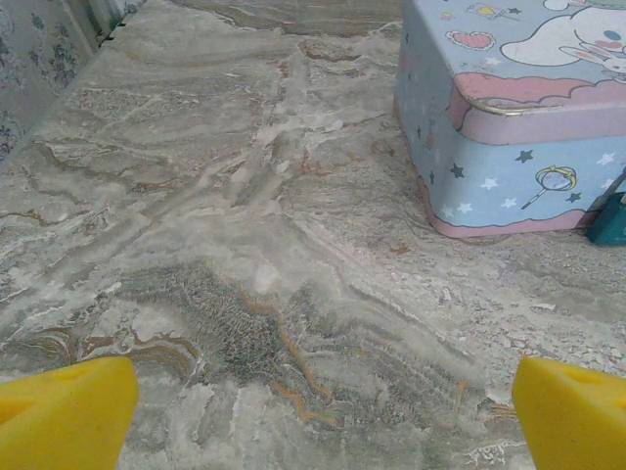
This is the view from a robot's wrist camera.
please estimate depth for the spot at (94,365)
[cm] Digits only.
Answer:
8.4
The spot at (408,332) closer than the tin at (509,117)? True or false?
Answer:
false
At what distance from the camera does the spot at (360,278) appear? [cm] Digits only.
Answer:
17.9
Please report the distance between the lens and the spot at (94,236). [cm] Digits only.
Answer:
20.3
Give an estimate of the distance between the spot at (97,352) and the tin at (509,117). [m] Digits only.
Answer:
0.188
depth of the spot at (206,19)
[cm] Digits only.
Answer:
35.5
